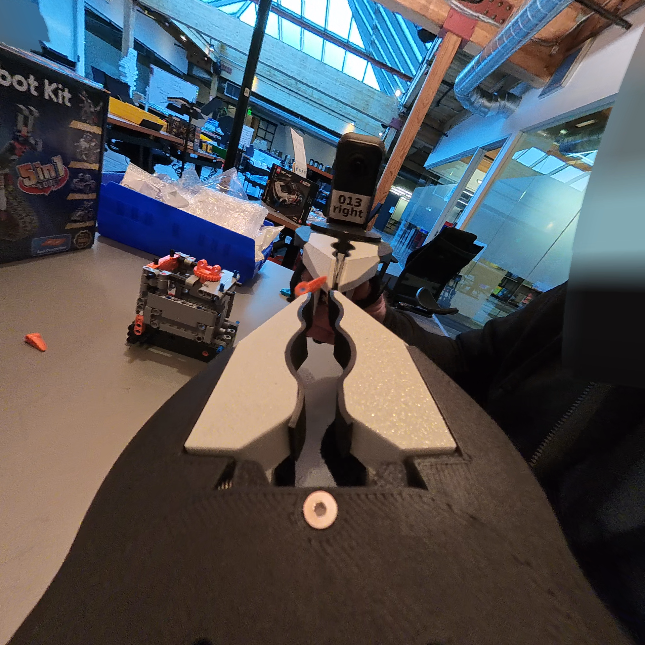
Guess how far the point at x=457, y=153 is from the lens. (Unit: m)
4.95 metres
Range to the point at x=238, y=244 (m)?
0.48 metres
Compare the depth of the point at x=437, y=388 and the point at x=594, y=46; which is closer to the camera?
the point at x=437, y=388
